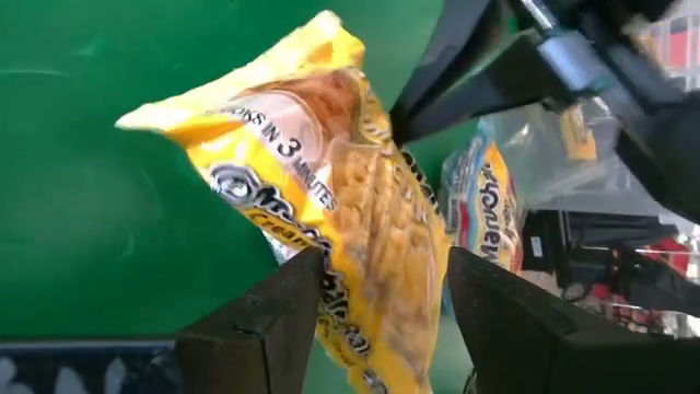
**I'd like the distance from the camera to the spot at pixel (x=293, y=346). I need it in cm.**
Its depth is about 7.6 centimeters.

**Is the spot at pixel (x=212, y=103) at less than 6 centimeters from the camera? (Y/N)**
N

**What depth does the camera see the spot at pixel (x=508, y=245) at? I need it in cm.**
About 24.7 centimeters from the camera.

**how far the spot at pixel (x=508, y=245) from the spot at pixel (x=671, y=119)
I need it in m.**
Estimated: 0.150 meters.

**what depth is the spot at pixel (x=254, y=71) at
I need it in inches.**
The spot at pixel (x=254, y=71) sits about 4.3 inches away.

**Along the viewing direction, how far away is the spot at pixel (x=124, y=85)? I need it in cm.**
Its depth is about 10.0 centimeters.

